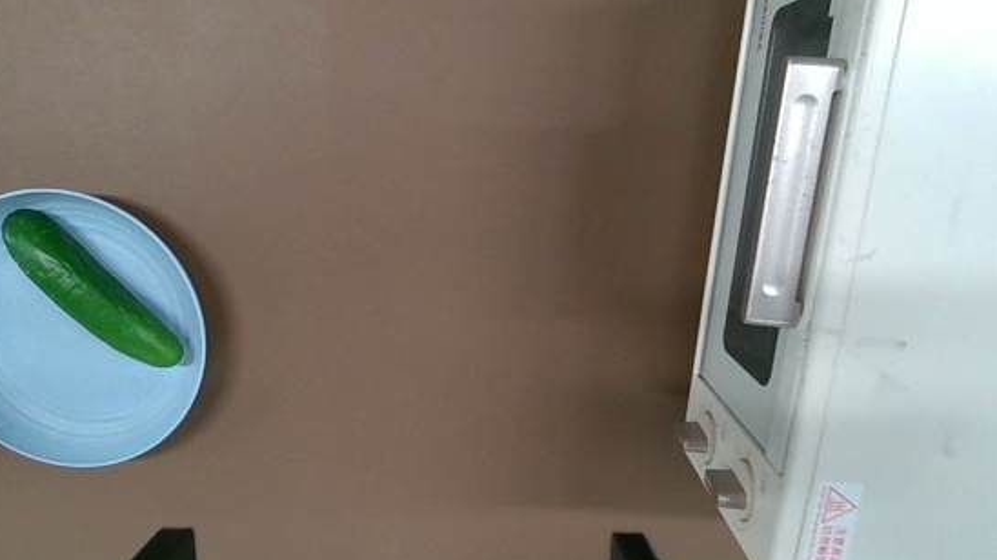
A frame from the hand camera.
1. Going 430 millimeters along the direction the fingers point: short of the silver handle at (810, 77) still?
Nope.
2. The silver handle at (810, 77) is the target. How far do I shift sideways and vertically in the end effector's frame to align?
Right 175 millimeters, up 132 millimeters.
